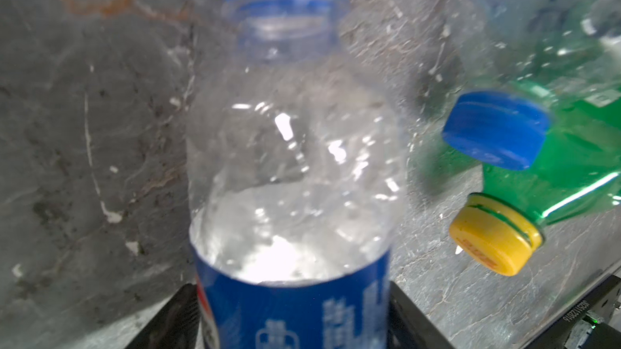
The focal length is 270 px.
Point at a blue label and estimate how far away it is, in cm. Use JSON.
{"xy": [322, 329], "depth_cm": 6.1}
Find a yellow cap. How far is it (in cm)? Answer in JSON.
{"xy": [491, 230], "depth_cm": 11.4}
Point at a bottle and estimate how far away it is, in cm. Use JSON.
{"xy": [311, 304], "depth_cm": 6.0}
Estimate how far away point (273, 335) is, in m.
0.06
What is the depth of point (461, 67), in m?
0.14
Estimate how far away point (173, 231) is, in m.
0.10
